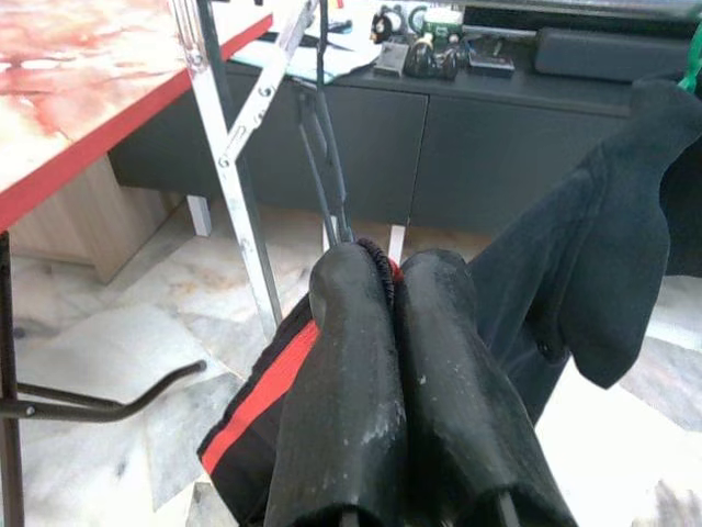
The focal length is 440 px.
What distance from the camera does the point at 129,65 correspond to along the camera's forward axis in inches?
12.04

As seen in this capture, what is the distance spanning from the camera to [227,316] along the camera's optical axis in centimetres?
98.7

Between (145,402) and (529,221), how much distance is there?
0.68m

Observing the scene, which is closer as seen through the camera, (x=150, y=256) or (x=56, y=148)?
(x=56, y=148)

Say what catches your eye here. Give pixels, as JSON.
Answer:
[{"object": "red band", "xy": [263, 395]}]

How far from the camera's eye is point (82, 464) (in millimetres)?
742

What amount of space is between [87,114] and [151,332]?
0.80 meters

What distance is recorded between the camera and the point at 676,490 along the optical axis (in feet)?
2.54

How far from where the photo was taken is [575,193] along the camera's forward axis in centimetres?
22.2

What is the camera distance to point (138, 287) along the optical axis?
1.04m

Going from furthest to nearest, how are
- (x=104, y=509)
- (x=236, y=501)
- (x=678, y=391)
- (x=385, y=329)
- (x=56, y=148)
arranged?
(x=678, y=391), (x=104, y=509), (x=56, y=148), (x=236, y=501), (x=385, y=329)

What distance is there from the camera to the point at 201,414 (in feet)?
2.68

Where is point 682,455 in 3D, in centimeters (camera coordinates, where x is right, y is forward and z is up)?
(61.6, 82.0, -36.0)

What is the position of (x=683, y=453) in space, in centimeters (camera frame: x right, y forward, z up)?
(61.9, 82.2, -35.9)

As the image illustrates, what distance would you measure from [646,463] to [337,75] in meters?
0.90

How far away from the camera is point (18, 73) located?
280mm

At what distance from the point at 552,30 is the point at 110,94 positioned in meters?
0.82

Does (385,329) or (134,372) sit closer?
(385,329)
